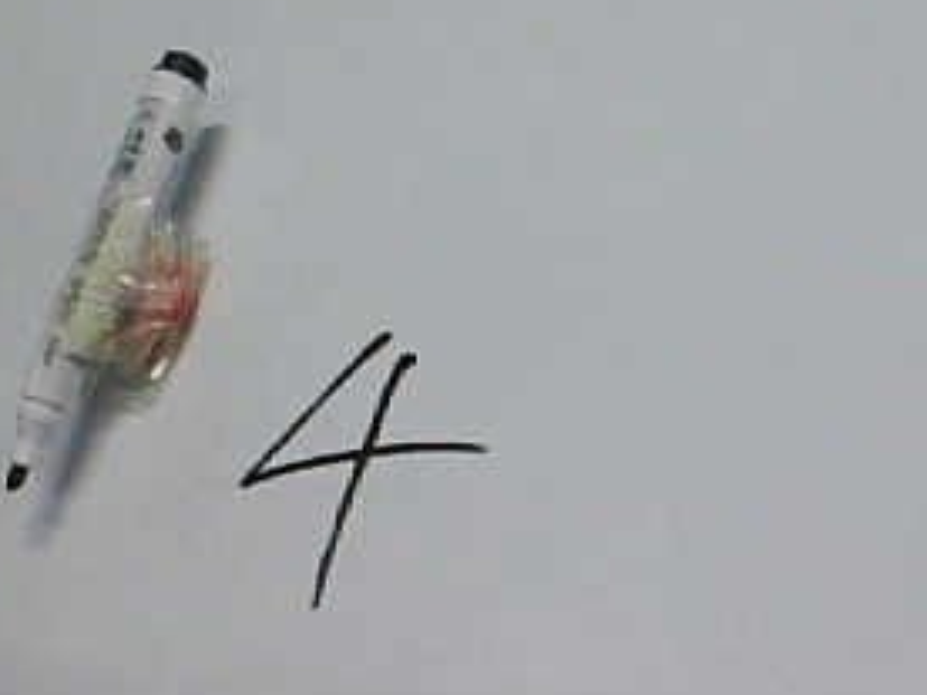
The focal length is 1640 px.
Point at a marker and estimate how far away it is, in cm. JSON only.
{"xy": [159, 135], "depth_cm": 45.7}
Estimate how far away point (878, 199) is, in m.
0.348
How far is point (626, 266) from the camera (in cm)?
38.0
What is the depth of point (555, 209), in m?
0.399
